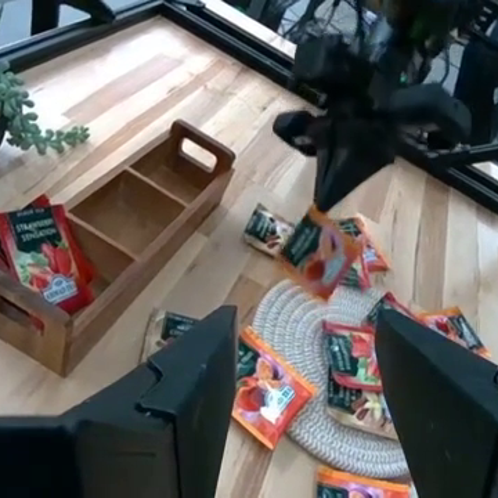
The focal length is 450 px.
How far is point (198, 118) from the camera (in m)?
0.56
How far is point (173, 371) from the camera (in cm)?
7.1
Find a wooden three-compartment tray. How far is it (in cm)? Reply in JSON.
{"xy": [136, 215], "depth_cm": 40.8}
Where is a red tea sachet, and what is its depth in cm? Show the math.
Location: (350, 353)
Endpoints: (348, 325), (356, 388)
Apparent size = sqrt((356 - 348)^2 + (388 - 325)^2) = 64 px
Physical size: about 5.9 cm
Depth = focal length * physical size / apparent size = 450 * 5.9 / 64 = 41.5 cm
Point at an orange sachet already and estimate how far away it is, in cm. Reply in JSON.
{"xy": [274, 392], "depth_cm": 34.6}
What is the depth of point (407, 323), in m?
0.10
